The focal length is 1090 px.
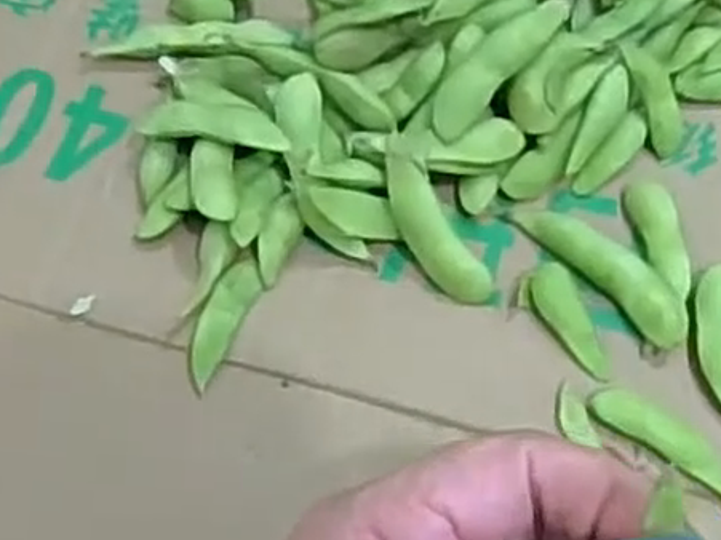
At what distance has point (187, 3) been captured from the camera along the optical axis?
34.3 cm

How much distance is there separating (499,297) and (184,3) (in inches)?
5.43

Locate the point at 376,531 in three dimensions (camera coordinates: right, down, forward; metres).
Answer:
(0.003, 0.050, 0.211)

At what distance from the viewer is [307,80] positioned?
1.013 ft

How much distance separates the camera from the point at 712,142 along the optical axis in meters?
0.329

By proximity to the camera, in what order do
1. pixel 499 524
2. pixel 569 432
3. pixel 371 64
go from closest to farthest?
1. pixel 499 524
2. pixel 569 432
3. pixel 371 64

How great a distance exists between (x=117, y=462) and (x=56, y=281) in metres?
0.056

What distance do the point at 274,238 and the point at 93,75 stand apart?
8.4 cm

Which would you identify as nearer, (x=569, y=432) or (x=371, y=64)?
(x=569, y=432)

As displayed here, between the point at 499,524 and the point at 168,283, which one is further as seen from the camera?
the point at 168,283

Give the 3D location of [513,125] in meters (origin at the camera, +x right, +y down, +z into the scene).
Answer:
(0.045, -0.042, 0.314)

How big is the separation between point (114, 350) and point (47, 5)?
12.1 cm

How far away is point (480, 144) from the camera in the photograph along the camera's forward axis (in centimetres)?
31.1

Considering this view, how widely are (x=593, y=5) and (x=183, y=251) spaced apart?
146 mm

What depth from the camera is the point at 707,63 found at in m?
0.327

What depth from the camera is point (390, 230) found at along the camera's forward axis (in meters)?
0.309

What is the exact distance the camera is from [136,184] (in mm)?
319

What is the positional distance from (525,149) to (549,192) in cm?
1.5

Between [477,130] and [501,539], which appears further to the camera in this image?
[477,130]

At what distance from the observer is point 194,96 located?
0.315m

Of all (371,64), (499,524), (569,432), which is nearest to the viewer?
(499,524)

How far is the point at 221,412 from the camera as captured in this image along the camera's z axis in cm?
29.3

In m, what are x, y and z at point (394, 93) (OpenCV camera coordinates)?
(0.010, -0.052, 0.318)
